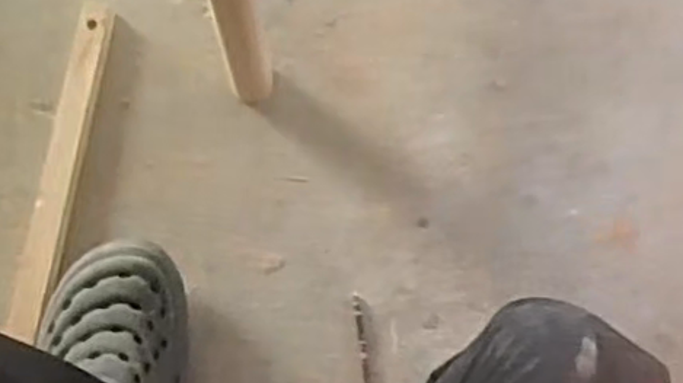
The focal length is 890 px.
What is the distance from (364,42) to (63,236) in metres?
0.310

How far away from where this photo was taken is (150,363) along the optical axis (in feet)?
2.294

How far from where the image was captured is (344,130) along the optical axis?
783 millimetres

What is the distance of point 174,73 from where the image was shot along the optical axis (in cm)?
79.9

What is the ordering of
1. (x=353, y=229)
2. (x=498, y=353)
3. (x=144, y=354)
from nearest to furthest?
1. (x=498, y=353)
2. (x=144, y=354)
3. (x=353, y=229)

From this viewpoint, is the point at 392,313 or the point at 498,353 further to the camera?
the point at 392,313

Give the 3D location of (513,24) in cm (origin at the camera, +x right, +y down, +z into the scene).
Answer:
(15.4, -15.0, 78.6)

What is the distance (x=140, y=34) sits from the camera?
0.803 m

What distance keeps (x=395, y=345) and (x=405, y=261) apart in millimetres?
71

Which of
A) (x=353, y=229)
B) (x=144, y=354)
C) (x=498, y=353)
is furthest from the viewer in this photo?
(x=353, y=229)

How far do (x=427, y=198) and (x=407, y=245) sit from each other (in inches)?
1.73

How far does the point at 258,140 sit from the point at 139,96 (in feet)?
0.372

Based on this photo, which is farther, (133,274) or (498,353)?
(133,274)

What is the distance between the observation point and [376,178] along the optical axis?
0.773 meters

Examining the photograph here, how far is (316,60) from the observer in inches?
31.39

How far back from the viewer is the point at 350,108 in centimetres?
78.8

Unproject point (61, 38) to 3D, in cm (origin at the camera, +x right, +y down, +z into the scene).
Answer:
(-24.5, -13.5, 79.7)

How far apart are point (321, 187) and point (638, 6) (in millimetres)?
325

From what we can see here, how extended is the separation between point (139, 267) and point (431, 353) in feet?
0.815

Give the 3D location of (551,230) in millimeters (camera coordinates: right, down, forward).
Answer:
(180, 34, 756)

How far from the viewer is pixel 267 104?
0.786m

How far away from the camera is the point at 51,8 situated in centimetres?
80.9
